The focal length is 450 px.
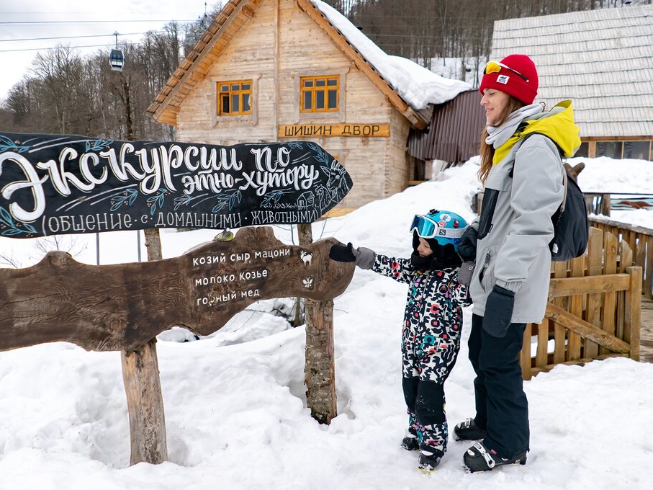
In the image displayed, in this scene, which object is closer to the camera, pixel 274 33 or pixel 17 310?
pixel 17 310

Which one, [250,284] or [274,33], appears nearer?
[250,284]

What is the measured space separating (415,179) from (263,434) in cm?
1590

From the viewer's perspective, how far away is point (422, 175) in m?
18.3

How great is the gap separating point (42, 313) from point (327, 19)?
529 inches

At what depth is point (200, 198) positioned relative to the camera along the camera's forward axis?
3051 mm

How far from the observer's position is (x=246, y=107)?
15940mm

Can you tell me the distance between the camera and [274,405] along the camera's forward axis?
136 inches

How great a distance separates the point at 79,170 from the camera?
8.50 ft

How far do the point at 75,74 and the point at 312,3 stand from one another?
29.8 meters

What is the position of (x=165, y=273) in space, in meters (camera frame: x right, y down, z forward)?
(-1.02, 0.18, 2.86)

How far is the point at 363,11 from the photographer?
52.6 m

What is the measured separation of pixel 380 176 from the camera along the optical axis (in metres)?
14.7

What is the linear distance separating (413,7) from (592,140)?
36408mm

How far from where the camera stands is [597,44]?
1018 inches

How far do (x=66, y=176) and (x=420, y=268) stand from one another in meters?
2.16

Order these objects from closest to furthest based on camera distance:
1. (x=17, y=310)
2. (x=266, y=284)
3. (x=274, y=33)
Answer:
1. (x=17, y=310)
2. (x=266, y=284)
3. (x=274, y=33)

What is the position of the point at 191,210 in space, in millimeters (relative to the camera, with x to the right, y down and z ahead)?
(-901, -227, 3012)

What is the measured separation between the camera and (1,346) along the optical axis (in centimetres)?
231

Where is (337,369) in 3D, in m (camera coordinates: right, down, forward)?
(0.10, 1.12, 4.07)

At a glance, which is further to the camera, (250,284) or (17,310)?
(250,284)

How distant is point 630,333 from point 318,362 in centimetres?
308

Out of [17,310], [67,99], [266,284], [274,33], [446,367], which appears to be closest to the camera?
[17,310]
